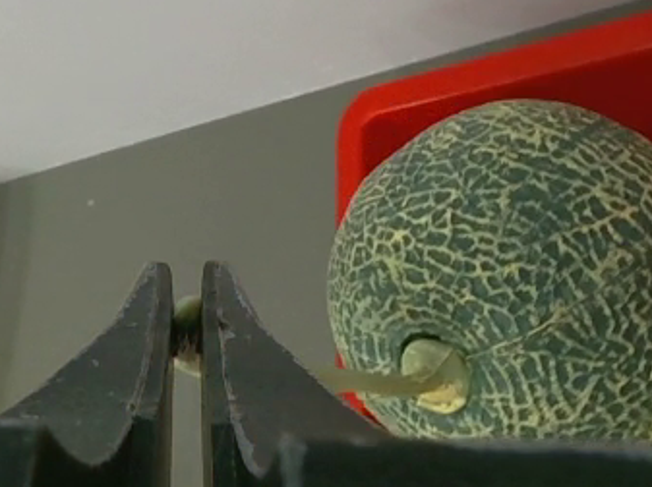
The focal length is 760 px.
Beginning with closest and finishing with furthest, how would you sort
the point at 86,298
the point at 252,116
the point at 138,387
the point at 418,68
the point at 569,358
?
1. the point at 138,387
2. the point at 569,358
3. the point at 418,68
4. the point at 252,116
5. the point at 86,298

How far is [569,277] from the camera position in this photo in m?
0.188

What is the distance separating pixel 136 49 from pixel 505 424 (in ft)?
0.899

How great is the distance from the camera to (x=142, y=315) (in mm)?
109

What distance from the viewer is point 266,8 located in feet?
1.106

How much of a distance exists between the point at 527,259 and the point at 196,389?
103 millimetres

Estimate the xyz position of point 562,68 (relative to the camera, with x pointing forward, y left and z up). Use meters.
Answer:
(0.259, -0.077, 0.058)

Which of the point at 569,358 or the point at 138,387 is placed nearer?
the point at 138,387

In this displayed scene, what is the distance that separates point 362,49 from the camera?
38.2cm

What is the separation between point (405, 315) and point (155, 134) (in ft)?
1.169

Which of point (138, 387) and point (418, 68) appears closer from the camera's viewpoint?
point (138, 387)

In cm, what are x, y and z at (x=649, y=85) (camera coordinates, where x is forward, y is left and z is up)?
(26.8, -10.7, 5.3)

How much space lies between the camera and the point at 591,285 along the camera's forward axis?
0.617ft

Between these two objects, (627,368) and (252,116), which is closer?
(627,368)

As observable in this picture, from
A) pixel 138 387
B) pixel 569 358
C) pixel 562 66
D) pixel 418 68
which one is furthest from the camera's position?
pixel 418 68

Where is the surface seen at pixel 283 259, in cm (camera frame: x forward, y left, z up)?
(43.3, 2.5, -0.9)

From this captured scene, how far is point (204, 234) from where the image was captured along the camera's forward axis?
1.563 feet

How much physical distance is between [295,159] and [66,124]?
0.572ft

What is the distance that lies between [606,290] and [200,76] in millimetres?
286

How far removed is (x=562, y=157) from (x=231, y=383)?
0.461 ft

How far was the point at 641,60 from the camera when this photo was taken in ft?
0.820

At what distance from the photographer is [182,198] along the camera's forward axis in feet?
1.624

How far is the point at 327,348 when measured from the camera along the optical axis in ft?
1.331
